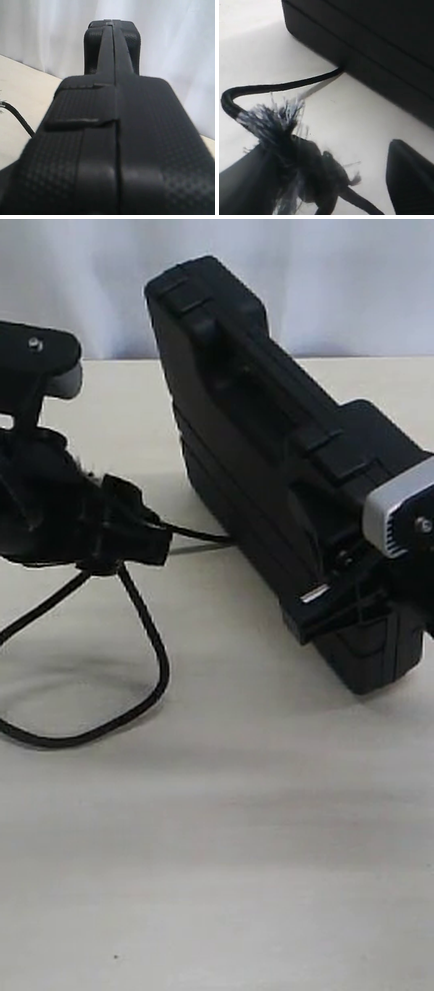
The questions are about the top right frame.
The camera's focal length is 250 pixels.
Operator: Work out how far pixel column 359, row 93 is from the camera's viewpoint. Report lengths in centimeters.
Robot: 29.0 centimeters
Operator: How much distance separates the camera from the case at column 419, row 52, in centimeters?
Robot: 19.0 centimeters
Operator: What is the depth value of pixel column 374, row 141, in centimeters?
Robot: 26.5 centimeters
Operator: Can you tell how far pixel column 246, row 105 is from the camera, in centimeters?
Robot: 27.0 centimeters
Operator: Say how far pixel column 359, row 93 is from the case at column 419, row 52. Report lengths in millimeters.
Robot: 109 millimeters
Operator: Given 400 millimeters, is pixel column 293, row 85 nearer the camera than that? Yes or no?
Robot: yes
